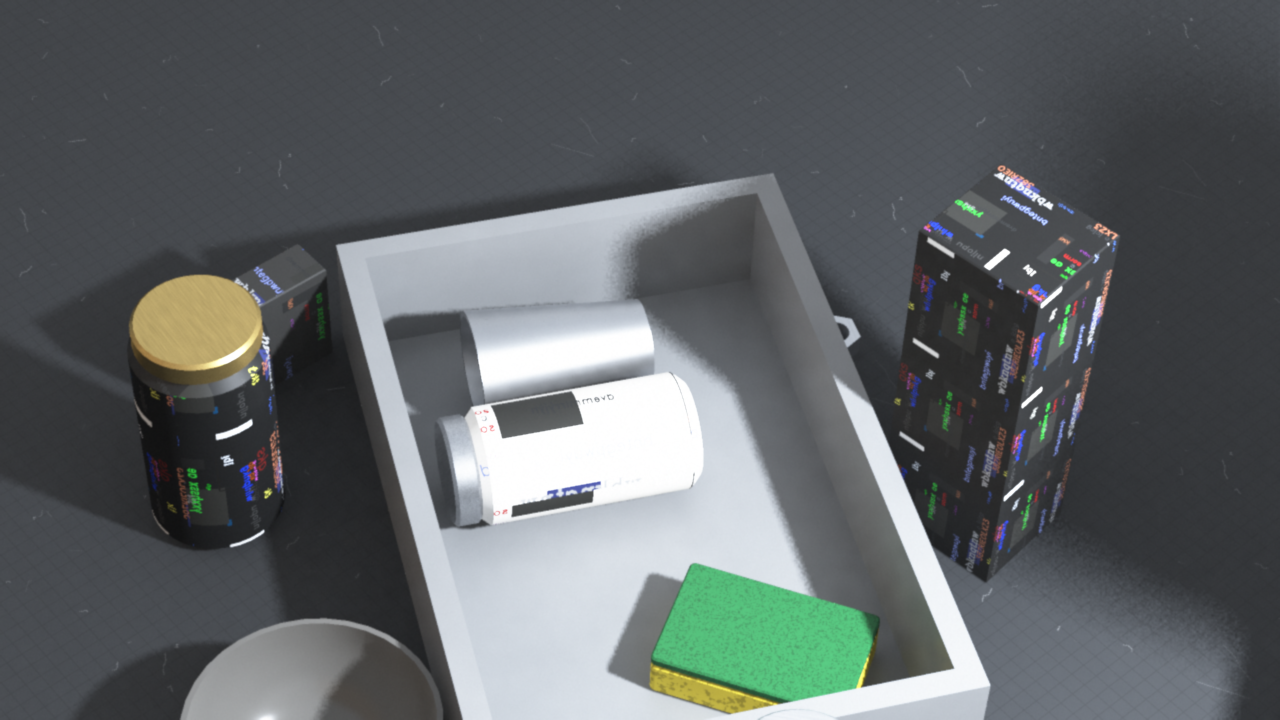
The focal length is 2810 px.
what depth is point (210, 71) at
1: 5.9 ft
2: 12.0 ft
1
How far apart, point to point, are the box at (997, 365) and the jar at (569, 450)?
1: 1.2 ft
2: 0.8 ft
2
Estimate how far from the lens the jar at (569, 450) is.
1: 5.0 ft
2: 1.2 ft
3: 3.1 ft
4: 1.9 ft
1
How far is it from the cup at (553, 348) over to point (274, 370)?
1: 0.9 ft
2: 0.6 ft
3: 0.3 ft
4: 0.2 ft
2
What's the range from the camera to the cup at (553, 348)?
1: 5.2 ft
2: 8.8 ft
1
